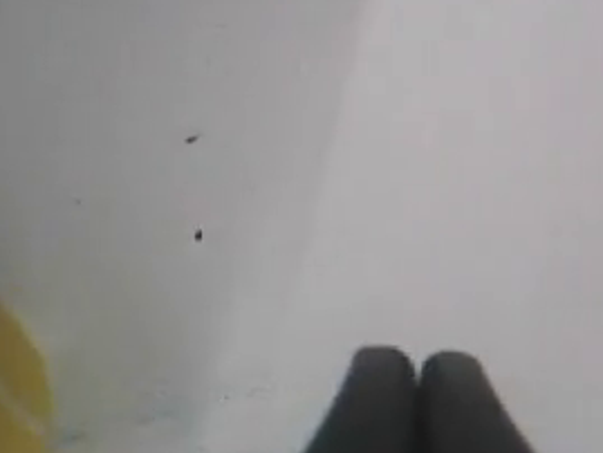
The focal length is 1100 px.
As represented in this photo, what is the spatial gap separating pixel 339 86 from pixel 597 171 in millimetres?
61

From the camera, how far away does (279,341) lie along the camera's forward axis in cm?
23.2

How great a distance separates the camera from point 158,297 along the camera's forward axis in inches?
9.30

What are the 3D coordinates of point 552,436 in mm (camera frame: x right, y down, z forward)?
(51, 43, 222)

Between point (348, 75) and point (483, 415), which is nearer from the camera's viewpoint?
point (483, 415)

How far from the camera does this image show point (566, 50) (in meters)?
0.247

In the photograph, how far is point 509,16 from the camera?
25.0cm

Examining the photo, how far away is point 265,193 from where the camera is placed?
9.48 inches

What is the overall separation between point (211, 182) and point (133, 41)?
3.8 cm

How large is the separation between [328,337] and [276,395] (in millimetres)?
16

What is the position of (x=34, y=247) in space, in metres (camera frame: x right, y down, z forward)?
(-0.055, 0.004, 0.241)

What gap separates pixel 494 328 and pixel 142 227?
0.254 ft

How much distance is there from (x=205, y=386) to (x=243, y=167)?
4.8 cm

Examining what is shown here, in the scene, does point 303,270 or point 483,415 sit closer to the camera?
point 483,415

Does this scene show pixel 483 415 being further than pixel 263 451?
No

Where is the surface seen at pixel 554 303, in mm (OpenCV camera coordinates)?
(53, 16, 230)

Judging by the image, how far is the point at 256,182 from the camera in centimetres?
24.2

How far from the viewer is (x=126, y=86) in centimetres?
25.0

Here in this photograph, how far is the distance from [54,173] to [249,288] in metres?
0.049

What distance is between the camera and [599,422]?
0.730ft

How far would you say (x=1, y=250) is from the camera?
0.242 m
